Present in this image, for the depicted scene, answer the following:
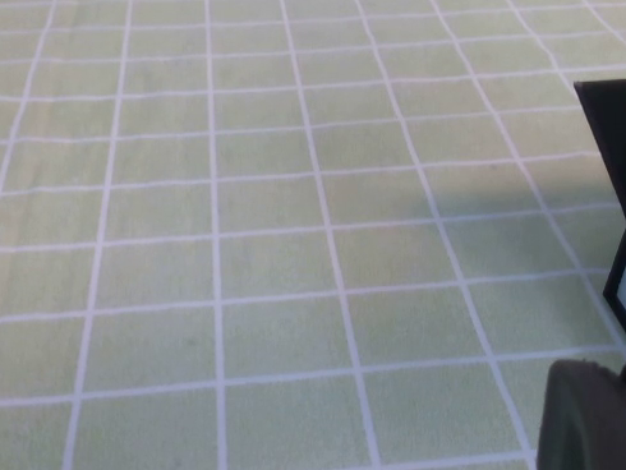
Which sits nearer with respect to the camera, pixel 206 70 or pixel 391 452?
pixel 391 452

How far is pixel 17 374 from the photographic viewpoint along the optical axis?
0.942 feet

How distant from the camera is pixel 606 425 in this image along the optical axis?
0.091 meters

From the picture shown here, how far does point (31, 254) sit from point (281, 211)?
0.112 meters

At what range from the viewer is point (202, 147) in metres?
0.399

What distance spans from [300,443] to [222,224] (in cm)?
12.3

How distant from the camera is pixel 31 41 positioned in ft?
1.602

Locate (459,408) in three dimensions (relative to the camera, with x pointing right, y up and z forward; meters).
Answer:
(0.052, -0.061, 0.272)

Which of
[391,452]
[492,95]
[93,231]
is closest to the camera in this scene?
[391,452]

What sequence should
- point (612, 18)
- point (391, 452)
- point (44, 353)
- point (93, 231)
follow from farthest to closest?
point (612, 18) → point (93, 231) → point (44, 353) → point (391, 452)

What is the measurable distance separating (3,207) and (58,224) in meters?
0.031

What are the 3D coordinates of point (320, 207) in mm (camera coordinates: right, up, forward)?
(3, 13, 360)

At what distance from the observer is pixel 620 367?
11.23 inches

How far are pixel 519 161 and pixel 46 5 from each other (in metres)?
0.336

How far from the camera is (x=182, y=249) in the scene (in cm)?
33.9

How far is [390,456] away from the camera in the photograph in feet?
0.846

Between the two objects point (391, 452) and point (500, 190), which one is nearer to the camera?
point (391, 452)

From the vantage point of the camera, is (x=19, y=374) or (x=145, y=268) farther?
(x=145, y=268)

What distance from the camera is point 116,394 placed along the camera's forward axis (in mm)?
280

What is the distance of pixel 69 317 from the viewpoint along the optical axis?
309mm

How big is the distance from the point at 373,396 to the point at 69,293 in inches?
5.28

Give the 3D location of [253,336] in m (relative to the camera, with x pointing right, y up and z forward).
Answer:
(-0.023, -0.040, 0.300)

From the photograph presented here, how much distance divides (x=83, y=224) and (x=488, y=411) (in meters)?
0.197
